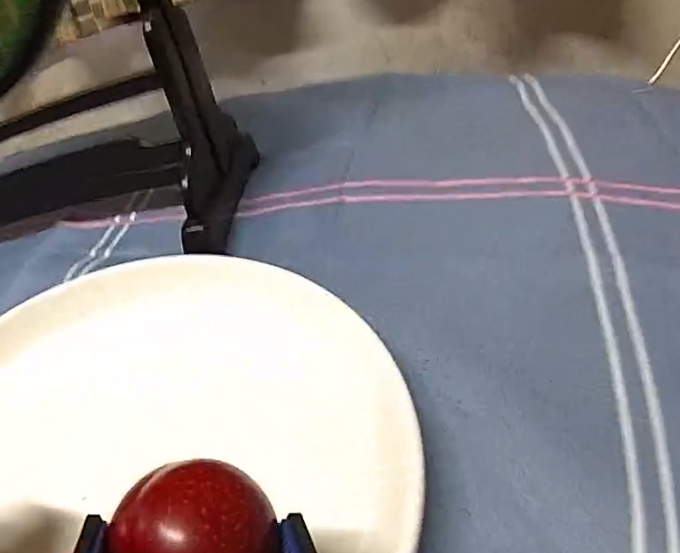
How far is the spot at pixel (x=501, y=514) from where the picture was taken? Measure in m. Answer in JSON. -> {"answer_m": 0.155}
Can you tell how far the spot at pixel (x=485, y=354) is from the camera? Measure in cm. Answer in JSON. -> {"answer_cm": 20.7}
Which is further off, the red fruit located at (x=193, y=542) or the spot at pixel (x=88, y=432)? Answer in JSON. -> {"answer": "spot at pixel (x=88, y=432)"}
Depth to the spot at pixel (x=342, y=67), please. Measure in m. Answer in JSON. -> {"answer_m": 0.936}
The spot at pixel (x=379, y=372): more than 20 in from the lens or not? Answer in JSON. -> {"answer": false}
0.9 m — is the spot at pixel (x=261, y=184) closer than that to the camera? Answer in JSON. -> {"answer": true}
